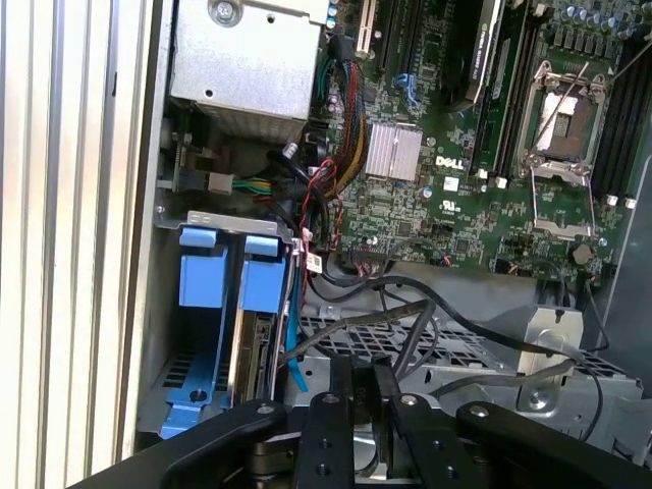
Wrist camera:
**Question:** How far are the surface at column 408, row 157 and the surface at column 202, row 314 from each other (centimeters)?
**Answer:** Straight line: 21.5 cm.

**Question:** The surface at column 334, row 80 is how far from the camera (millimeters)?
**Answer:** 321 mm.

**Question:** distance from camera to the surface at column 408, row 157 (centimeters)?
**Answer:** About 34.1 cm.

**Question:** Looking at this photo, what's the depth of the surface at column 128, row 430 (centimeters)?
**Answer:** About 19.8 cm from the camera.

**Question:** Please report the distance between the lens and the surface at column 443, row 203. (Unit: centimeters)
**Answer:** The surface at column 443, row 203 sits about 36.1 cm away.

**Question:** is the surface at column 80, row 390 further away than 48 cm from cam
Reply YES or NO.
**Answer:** NO.

